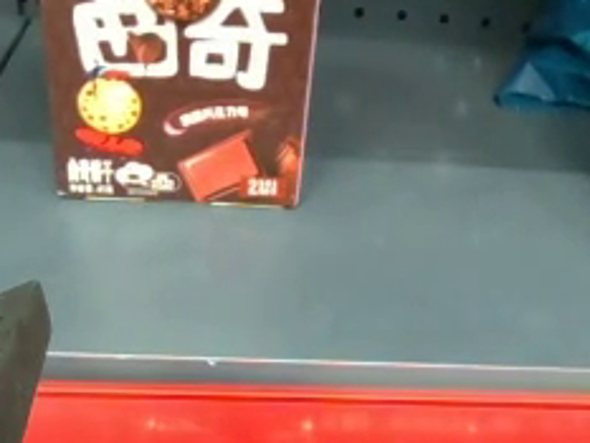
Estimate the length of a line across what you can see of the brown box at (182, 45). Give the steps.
Actual size: about 8.9 cm
Edges: (46, 45), (312, 45)
Apparent size = 312 - 46 = 266 px
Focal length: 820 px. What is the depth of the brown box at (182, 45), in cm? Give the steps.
Distance from the camera = focal length * actual size / apparent size = 820 * 8.9 / 266 = 27.4 cm
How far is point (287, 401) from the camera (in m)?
0.24
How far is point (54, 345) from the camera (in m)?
0.25
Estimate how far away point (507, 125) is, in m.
0.41
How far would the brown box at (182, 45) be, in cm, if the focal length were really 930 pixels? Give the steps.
Distance from the camera = focal length * actual size / apparent size = 930 * 8.9 / 266 = 31.1 cm
